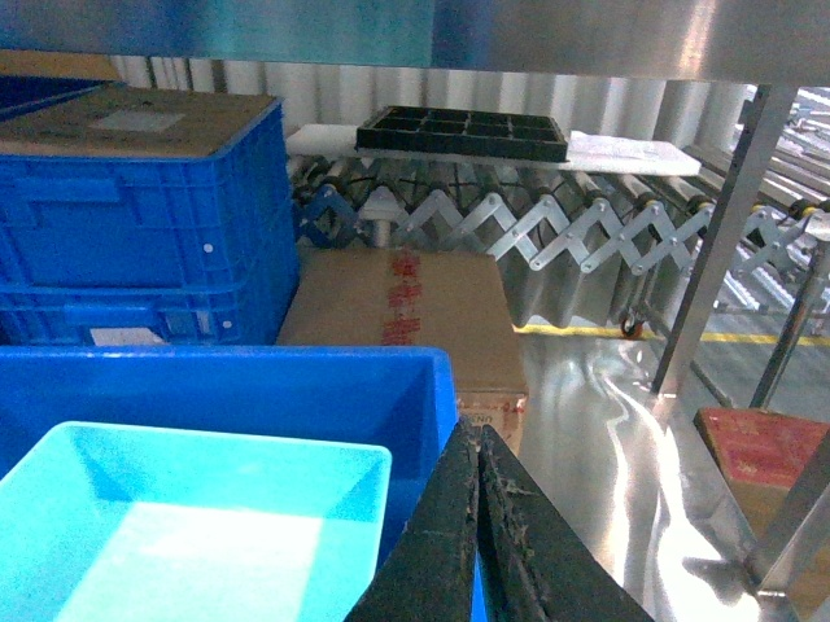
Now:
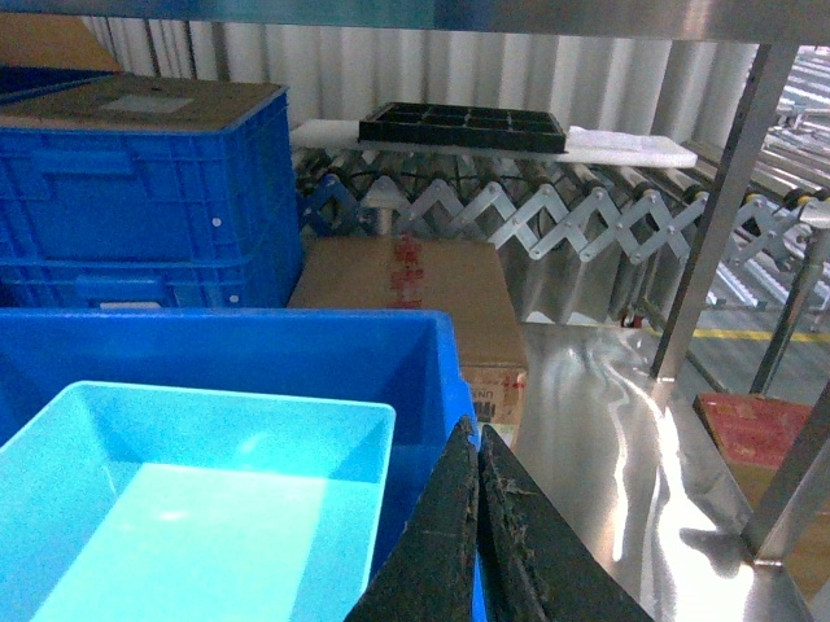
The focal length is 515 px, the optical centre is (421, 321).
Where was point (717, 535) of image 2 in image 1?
[720, 564]
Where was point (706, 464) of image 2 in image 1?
[708, 486]
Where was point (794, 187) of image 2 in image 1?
[799, 197]
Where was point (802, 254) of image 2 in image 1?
[806, 266]
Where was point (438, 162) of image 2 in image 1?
[437, 168]
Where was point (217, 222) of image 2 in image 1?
[208, 248]
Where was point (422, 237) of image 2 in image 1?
[420, 249]
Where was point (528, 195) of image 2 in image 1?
[528, 205]
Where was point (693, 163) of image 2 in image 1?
[696, 171]
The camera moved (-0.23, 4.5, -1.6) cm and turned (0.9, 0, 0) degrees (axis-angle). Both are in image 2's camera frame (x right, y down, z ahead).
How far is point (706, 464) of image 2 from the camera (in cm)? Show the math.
In image 1: (708, 486)
Lens distortion: small
With the camera's turn undone = (708, 486) rotated by (-0.9, 0, 0) degrees = (709, 495)
Shift in y = 495 - 464 = 31 px
Pixels from centre = 495 - 321 = 174 px
Depth = (focal length × move down - pixels from centre × move ahead) / shift = (515 × 4.5 - 174 × (-1.6)) / 31 = (2317.5 - (-278.4)) / 31 = 2595.9 / 31 = 83.7 cm
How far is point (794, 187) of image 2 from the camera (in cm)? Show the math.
In image 1: (799, 197)
Lens distortion: small
With the camera's turn undone = (799, 197) rotated by (-0.9, 0, 0) degrees = (798, 206)
Shift in y = 206 - 187 = 19 px
Pixels from centre = 206 - 321 = -115 px
Depth = (focal length × move down - pixels from centre × move ahead) / shift = (515 × 4.5 - (-115) × (-1.6)) / 19 = (2317.5 - 184) / 19 = 2133.5 / 19 = 112.3 cm
